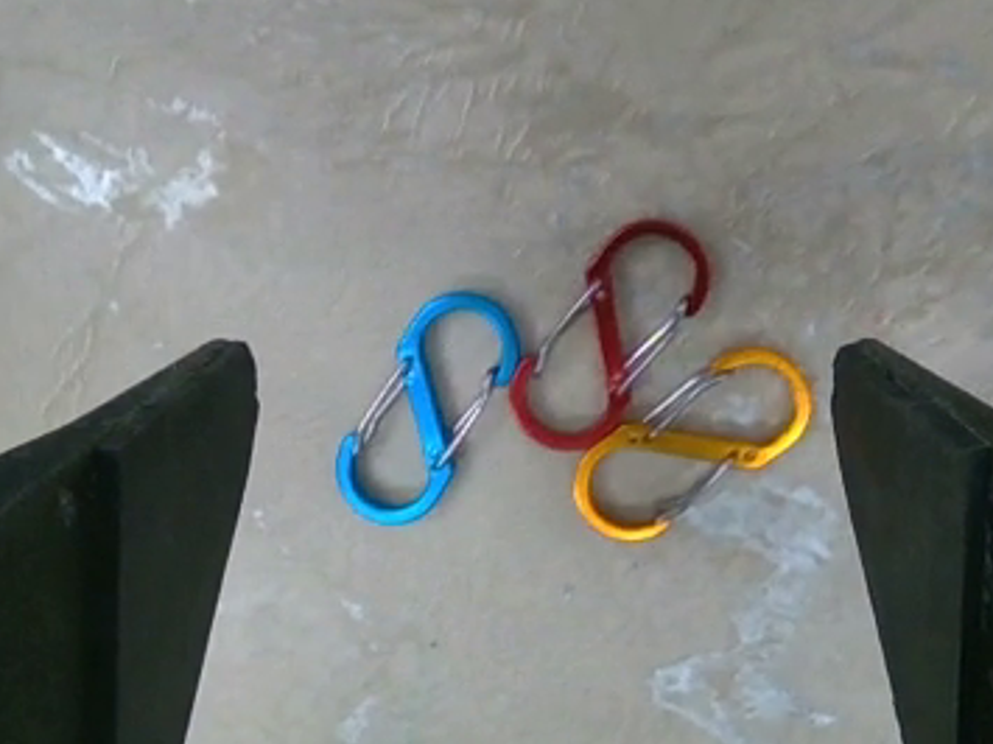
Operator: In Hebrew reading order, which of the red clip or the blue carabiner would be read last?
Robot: The blue carabiner
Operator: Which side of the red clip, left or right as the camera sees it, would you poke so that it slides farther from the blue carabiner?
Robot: Left
